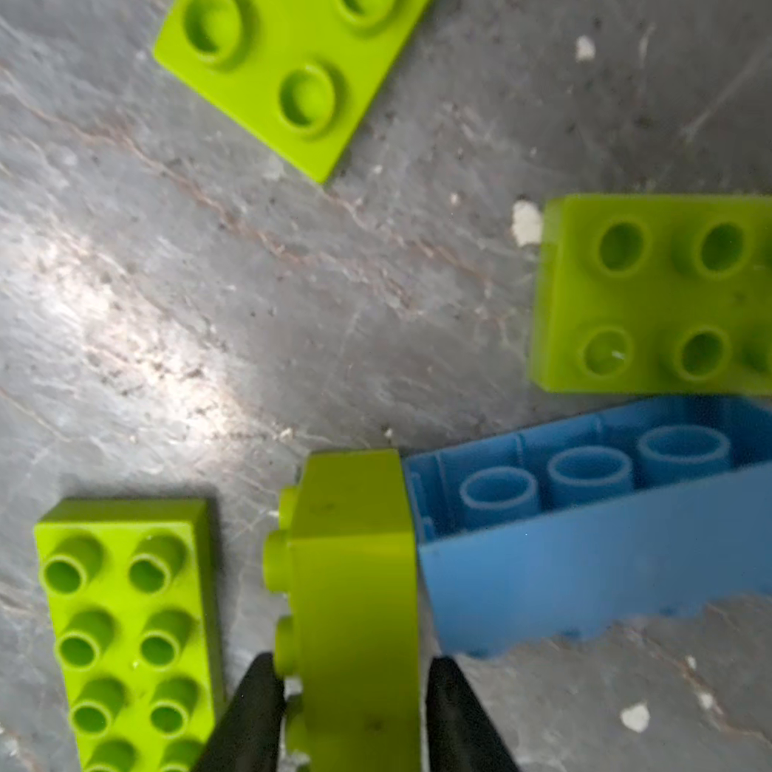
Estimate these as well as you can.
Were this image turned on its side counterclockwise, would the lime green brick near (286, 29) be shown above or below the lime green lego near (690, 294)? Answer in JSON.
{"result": "below"}
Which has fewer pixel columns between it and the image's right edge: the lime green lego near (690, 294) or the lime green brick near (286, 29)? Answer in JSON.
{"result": "the lime green lego"}
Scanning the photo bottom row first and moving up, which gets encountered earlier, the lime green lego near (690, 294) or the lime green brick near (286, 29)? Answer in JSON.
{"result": "the lime green lego"}
